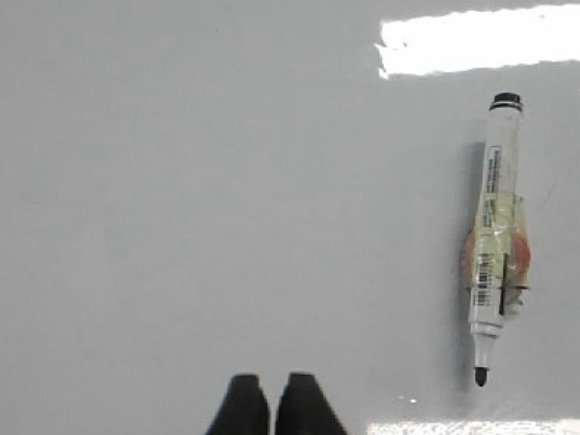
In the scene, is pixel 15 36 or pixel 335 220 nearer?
pixel 335 220

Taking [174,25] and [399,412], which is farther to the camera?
[174,25]

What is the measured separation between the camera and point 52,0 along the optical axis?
412mm

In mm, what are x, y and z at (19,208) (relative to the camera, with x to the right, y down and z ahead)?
(-136, -4, 366)

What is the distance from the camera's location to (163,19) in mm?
405

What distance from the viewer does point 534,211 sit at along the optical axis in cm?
35.8

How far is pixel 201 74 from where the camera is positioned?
1.282ft

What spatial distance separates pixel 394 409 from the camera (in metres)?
0.328

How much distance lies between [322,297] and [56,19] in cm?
21.7

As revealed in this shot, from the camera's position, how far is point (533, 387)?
32.9 centimetres

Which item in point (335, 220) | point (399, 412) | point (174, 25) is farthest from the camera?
point (174, 25)

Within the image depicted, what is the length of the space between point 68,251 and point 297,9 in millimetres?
180

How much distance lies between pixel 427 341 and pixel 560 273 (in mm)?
71

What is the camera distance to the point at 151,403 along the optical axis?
0.331 metres

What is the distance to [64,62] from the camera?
1.300 feet

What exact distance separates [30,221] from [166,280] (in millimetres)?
77

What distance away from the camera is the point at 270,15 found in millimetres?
403

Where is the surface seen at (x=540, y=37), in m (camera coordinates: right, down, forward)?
(0.133, -0.095, 0.392)

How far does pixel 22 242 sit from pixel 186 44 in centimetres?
13.7

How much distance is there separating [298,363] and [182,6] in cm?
20.9

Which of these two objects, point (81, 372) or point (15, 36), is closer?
point (81, 372)

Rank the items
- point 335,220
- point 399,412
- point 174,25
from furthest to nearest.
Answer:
point 174,25 → point 335,220 → point 399,412

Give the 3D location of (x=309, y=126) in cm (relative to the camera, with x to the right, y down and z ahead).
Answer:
(1.0, -4.8, 37.8)
